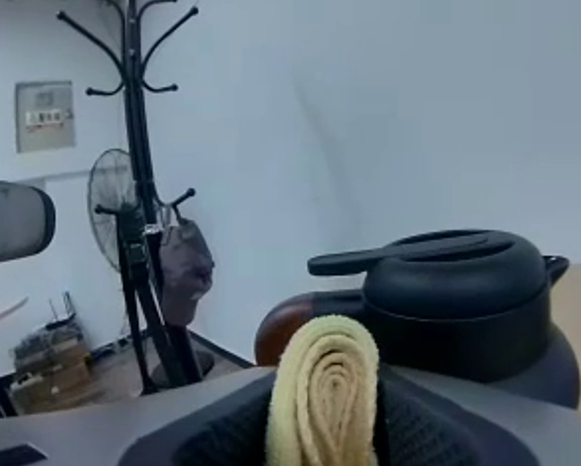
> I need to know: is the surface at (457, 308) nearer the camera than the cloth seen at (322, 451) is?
nope
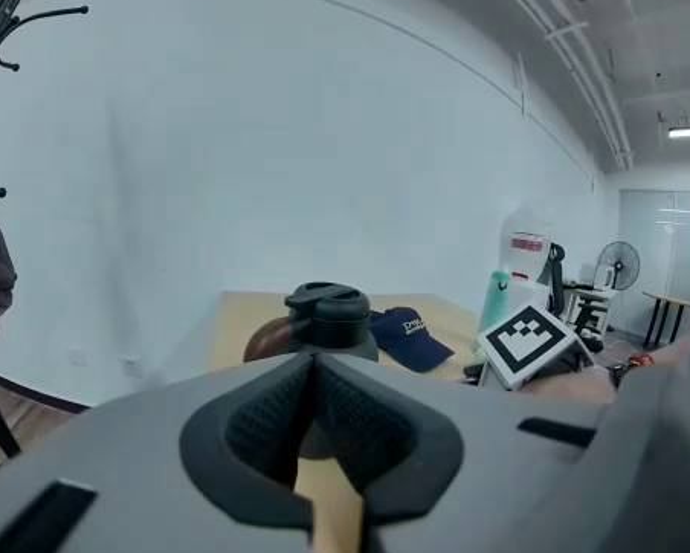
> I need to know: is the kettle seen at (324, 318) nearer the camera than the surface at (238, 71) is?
yep
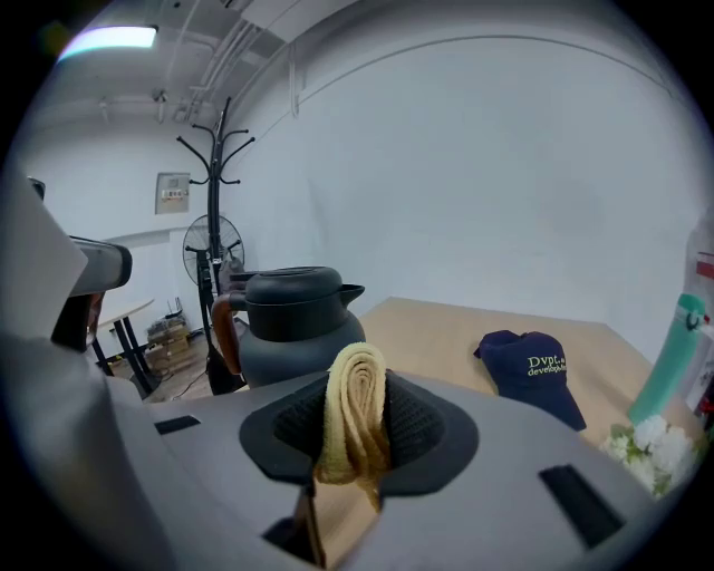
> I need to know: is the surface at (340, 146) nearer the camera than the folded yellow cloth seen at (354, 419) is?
nope
